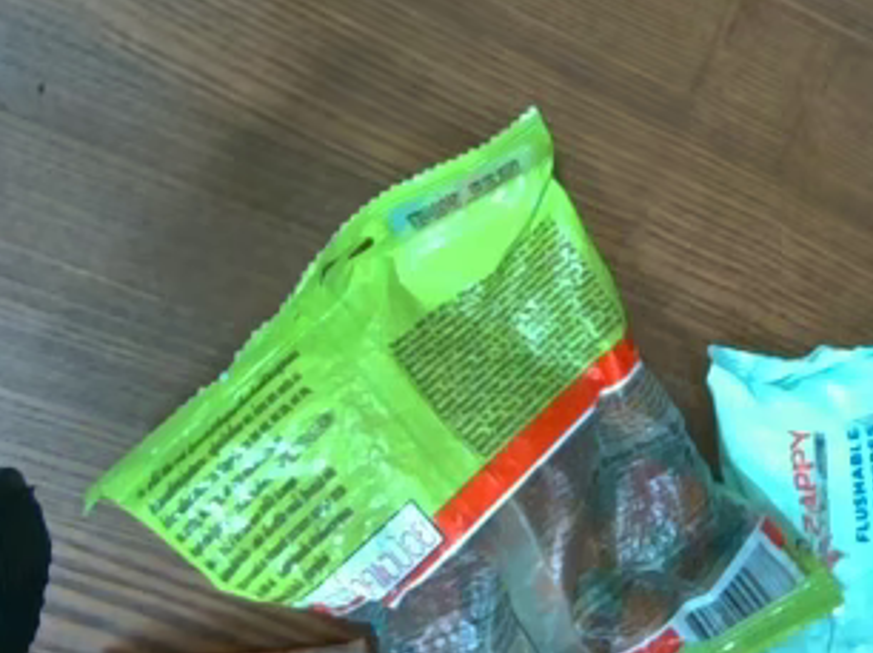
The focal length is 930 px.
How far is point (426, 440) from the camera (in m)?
0.229
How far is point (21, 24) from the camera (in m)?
0.240
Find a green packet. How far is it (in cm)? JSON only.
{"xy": [429, 477], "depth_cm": 22.4}
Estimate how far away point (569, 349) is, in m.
0.247
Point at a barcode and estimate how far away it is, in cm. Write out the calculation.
Location: (766, 577)
Endpoints: (702, 639), (779, 555)
Size in pixels = √((779 - 702)² + (639 - 555)²) = 114 px
Actual size ≈ 3.1 cm
Depth = focal length × actual size / size in pixels = 930 × 3.1 / 114 = 25.3 cm
